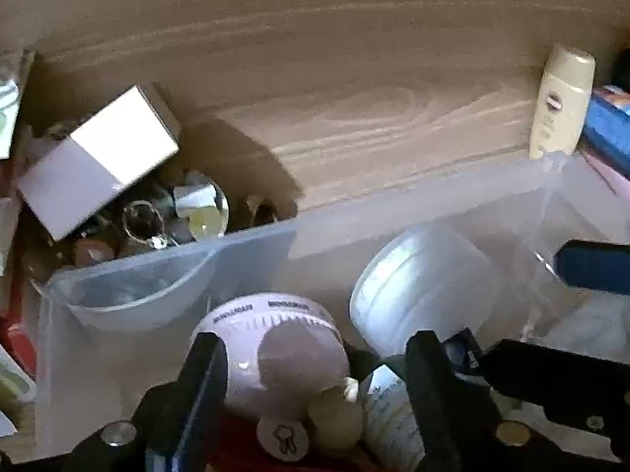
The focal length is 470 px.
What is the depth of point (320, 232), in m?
0.20
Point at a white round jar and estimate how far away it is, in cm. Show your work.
Location: (426, 282)
Edges: (369, 345), (476, 247)
Apparent span = sqrt((476 - 369)^2 + (345 - 247)^2) = 145 px
Actual span ≈ 6.1 cm
Depth = focal length * actual span / apparent span = 470 * 6.1 / 145 = 19.8 cm
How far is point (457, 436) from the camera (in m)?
0.08
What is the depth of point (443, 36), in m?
0.29
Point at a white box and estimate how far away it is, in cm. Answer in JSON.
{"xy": [105, 160], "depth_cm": 18.3}
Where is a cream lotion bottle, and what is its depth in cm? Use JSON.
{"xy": [564, 102], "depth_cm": 30.9}
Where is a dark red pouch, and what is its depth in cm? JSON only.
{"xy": [266, 466], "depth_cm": 11.3}
